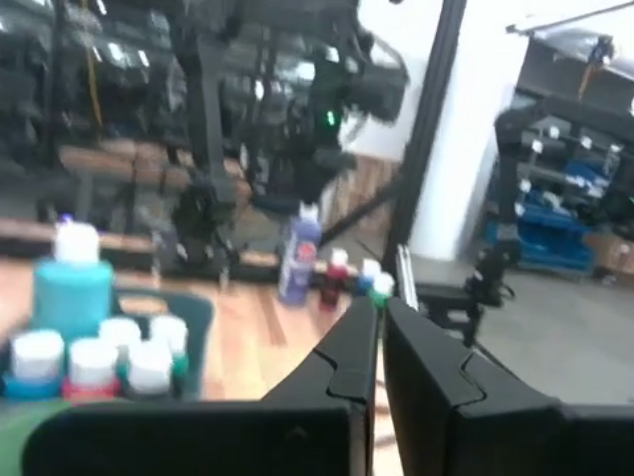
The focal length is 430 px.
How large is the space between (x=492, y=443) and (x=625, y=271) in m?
5.887

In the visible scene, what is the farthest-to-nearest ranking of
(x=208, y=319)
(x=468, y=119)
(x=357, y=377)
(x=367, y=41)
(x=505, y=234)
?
(x=468, y=119), (x=505, y=234), (x=367, y=41), (x=208, y=319), (x=357, y=377)

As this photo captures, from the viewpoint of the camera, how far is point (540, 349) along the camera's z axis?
2748 millimetres

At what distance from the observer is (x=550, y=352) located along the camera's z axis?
272.5cm

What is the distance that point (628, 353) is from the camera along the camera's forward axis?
2.955m

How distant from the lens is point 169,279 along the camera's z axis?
0.722 meters

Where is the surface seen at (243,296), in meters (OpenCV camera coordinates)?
(-0.119, 0.097, 0.714)

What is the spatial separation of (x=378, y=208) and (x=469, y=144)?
3254mm

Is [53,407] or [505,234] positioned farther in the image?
[505,234]

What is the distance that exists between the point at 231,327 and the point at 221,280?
149 mm

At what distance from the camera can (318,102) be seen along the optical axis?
601mm

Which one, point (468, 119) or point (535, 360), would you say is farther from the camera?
point (468, 119)

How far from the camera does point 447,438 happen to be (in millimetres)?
61

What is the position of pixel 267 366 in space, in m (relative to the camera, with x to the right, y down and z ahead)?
(-0.059, 0.155, 0.519)

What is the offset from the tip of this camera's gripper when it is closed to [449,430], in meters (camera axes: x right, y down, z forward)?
(0.001, 0.007, -0.049)

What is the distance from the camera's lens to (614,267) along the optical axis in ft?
15.393

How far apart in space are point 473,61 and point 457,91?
279 millimetres

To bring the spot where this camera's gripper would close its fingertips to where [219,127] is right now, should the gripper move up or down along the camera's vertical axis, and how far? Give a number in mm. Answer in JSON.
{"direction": "up", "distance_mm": 197}

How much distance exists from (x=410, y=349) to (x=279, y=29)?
637 millimetres

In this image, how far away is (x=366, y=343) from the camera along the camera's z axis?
7.7 cm

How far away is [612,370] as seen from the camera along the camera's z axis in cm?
262.2

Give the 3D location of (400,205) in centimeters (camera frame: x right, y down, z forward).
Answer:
(16.0, -6.1, 80.5)

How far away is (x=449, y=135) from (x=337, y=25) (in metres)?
3.383

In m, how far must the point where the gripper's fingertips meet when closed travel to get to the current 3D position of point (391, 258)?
0.721

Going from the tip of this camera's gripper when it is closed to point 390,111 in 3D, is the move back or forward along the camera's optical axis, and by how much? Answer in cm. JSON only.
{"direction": "forward", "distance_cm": 47.5}

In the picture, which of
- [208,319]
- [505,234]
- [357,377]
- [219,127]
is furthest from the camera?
[505,234]
